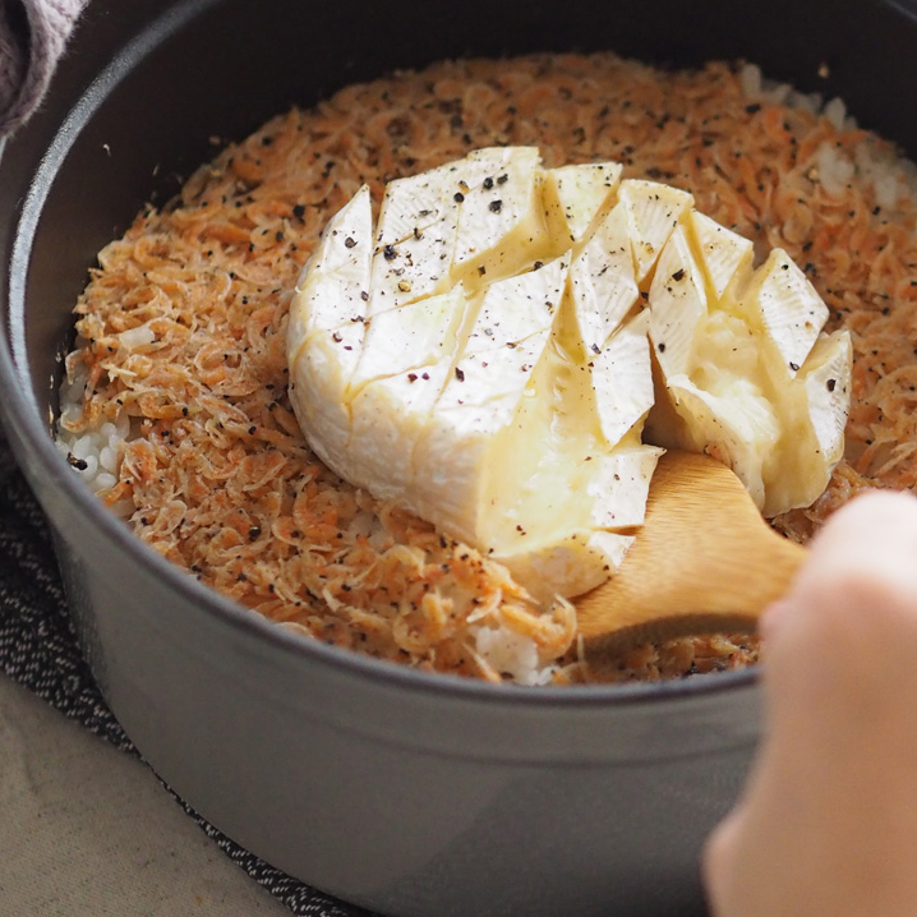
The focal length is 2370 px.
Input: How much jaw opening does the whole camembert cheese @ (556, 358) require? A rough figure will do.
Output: approximately 10 cm
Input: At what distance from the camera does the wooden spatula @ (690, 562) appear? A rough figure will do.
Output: approximately 40 cm
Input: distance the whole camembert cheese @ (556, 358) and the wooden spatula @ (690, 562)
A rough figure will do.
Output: approximately 5 cm
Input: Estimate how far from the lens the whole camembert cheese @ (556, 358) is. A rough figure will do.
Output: approximately 43 cm
